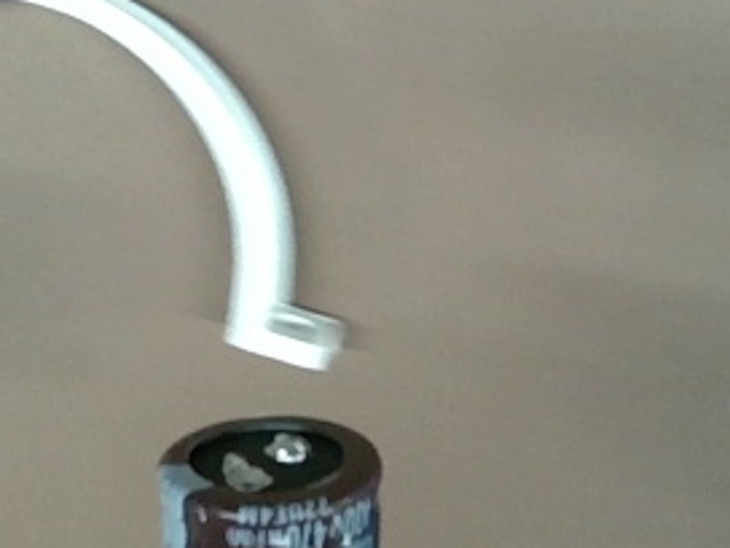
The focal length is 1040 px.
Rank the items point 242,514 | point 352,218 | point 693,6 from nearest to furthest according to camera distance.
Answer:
point 242,514 < point 693,6 < point 352,218

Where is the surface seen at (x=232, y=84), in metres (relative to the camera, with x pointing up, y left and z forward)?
(0.055, 0.039, 0.301)

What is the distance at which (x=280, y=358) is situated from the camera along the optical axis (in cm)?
29.9

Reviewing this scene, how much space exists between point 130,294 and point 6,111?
2.60 inches

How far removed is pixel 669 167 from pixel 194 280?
14.6 cm

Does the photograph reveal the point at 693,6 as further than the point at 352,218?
No

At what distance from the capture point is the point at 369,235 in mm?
313

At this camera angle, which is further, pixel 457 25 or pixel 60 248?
pixel 60 248

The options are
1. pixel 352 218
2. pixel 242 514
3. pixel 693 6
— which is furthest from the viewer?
pixel 352 218

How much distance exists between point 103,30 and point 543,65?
0.127 metres

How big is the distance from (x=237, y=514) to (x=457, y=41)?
198 mm

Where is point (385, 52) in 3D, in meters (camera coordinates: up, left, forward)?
(0.063, -0.006, 0.296)

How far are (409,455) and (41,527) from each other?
5.06 inches

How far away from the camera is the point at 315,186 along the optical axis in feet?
1.015

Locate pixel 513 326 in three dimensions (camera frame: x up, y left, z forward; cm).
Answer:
(-1.6, -4.5, 32.0)

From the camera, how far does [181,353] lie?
0.328 meters

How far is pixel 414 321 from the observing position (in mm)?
321

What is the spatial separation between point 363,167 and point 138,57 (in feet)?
0.239

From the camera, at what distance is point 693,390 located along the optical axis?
324 millimetres

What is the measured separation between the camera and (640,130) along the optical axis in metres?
0.300

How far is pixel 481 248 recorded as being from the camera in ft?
1.027

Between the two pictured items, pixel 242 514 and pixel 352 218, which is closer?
pixel 242 514

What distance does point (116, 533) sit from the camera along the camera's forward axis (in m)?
0.350
